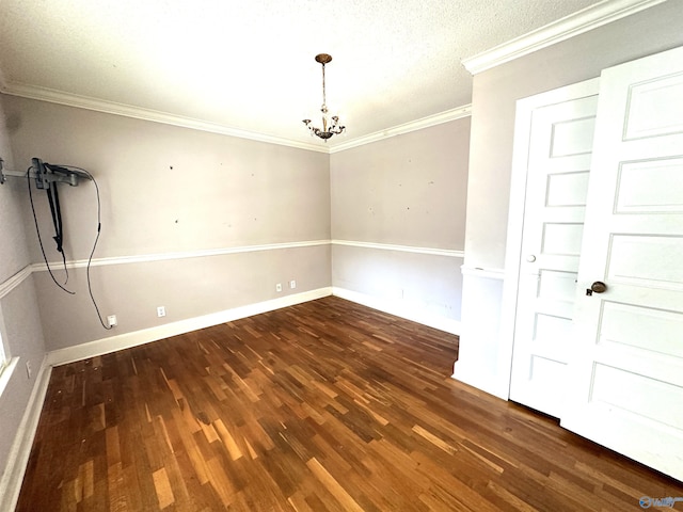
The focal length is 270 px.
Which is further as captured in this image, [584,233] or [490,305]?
[490,305]

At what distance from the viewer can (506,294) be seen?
81.1 inches

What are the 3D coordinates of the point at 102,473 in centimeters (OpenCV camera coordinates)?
(-134, 122, 153)

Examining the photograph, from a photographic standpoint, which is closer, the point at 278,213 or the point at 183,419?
the point at 183,419

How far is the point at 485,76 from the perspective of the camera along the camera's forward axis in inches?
80.7

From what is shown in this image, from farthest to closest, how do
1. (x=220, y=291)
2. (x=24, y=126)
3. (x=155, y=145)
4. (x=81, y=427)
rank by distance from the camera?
(x=220, y=291) > (x=155, y=145) > (x=24, y=126) > (x=81, y=427)

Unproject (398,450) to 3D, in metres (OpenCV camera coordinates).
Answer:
(0.35, 1.19, 1.66)

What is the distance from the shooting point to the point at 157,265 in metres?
3.16

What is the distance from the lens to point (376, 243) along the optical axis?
4141 mm

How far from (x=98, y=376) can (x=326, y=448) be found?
227cm

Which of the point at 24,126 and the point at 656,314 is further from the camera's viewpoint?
the point at 24,126

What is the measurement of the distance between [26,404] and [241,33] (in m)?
2.86

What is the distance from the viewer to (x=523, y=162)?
1.90 m

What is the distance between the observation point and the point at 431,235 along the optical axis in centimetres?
343

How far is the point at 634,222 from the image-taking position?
4.82 feet

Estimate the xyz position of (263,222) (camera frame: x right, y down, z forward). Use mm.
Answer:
(-1157, -496, 4016)

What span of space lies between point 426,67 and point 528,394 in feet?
8.60

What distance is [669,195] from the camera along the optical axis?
1368 mm

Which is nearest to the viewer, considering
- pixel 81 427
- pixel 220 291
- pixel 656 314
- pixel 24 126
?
pixel 656 314

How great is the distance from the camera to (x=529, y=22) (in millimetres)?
1663

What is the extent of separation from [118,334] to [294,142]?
10.9 feet

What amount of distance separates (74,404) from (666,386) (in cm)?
387

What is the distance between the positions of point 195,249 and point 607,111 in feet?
12.8
